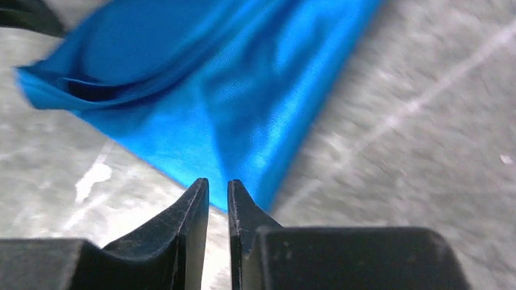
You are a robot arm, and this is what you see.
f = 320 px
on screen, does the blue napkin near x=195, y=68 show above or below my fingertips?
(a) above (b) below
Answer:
(a)
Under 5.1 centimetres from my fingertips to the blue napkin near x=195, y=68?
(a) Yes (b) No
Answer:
(b)
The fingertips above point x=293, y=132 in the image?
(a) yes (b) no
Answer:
(b)
